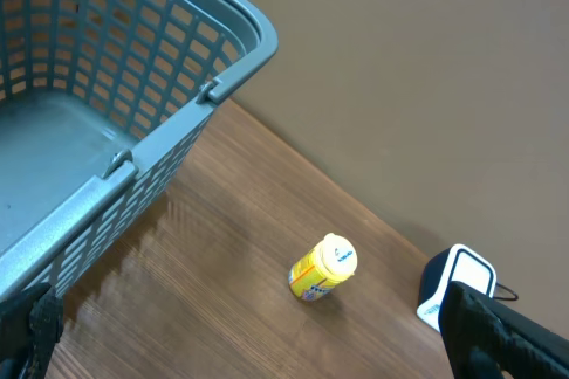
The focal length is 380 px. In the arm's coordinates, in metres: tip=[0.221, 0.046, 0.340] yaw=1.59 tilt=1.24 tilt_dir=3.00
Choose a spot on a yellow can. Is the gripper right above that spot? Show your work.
Yellow can: at (327, 266)
Where the gripper would land: below the picture
Gap right in the picture ≈ 0.225 m
Gap up in the picture ≈ 0.193 m
Picture right, in the arm's axes = (cos(yaw), sin(yaw)) = (cos(1.59), sin(1.59)) = (-0.019, 1.000)
Picture up, in the arm's axes = (-sin(yaw), cos(yaw)) = (-1.000, -0.019)
Move = gap right × picture right + gap up × picture up = 0.225 × (-0.019, 1.000) + 0.193 × (-1.000, -0.019) = (-0.197, 0.221) m
Target = tip + move = (0.221, 0.046) + (-0.197, 0.221) = (0.024, 0.267) m
Length of the move = √((-0.197)² + 0.221²) = 0.296 m
Lined up (within 0.02 m)? 0.296 ≥ 0.02, so no
